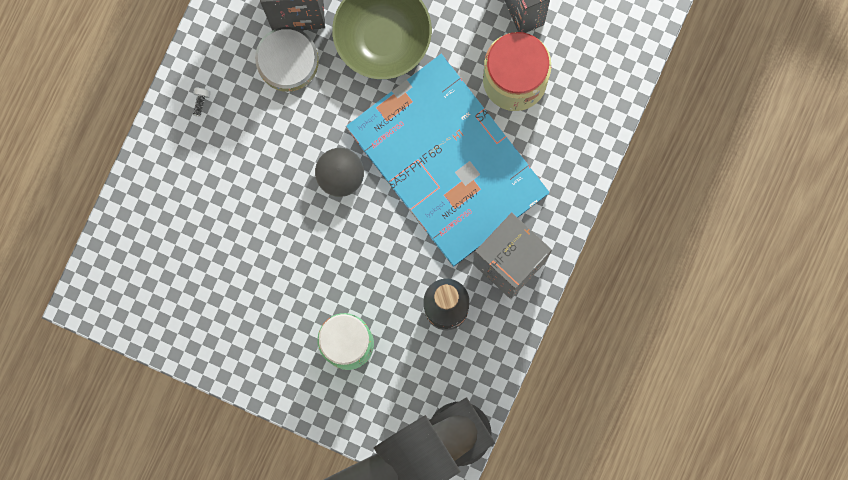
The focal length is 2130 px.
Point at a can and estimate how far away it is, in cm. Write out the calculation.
Position in the image: (286, 59)
Edges: (272, 30), (301, 87)
Apparent span = √((301 - 272)² + (87 - 30)²) = 64 px
True span ≈ 8.8 cm
Depth = focal length · true span / apparent span = 2130 · 8.8 / 64 = 292.9 cm
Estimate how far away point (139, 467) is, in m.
3.600
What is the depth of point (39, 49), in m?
3.671
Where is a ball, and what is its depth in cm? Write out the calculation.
Position in the image: (339, 172)
Edges: (315, 172), (363, 172)
Apparent span = 363 - 315 = 48 px
True span ≈ 6.4 cm
Depth = focal length · true span / apparent span = 2130 · 6.4 / 48 = 284.0 cm
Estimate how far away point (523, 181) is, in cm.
289.1
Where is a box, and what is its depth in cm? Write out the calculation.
Position in the image: (511, 255)
Edges: (490, 236), (532, 275)
Apparent span = √((532 - 490)² + (275 - 236)²) = 57 px
True span ≈ 7.4 cm
Depth = focal length · true span / apparent span = 2130 · 7.4 / 57 = 276.5 cm
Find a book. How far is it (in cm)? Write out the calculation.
Position in the image: (446, 159)
Edges: (400, 196), (495, 123)
Apparent span = √((495 - 400)² + (196 - 123)²) = 120 px
True span ≈ 16.4 cm
Depth = focal length · true span / apparent span = 2130 · 16.4 / 120 = 291.1 cm
